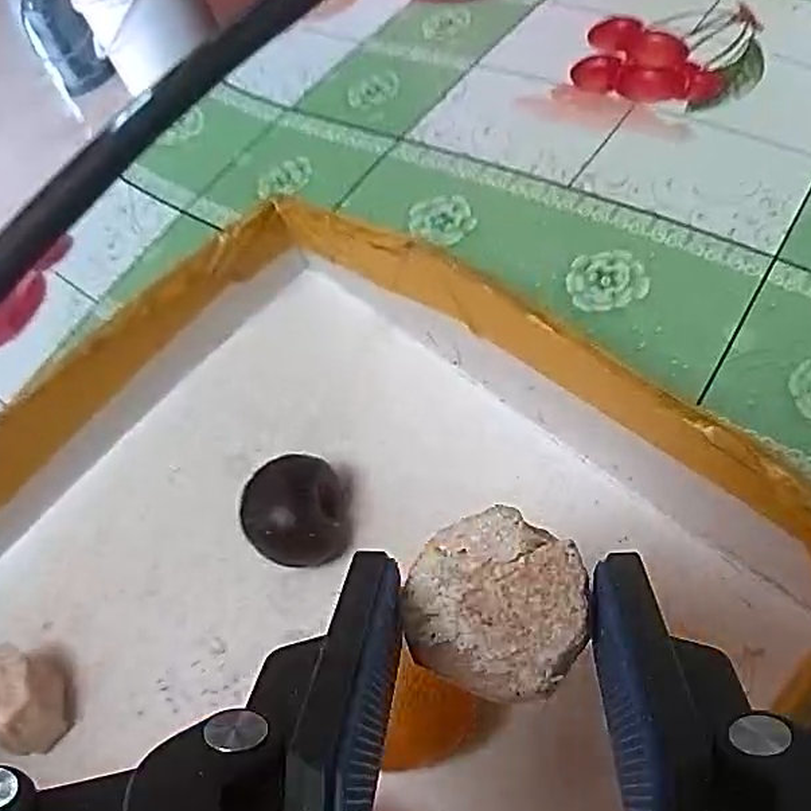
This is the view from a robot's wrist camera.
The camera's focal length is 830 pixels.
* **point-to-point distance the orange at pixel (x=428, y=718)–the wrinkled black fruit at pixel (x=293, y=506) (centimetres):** 5.9
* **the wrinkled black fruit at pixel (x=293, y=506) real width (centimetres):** 2.5
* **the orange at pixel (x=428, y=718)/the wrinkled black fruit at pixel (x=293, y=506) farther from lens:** wrinkled black fruit
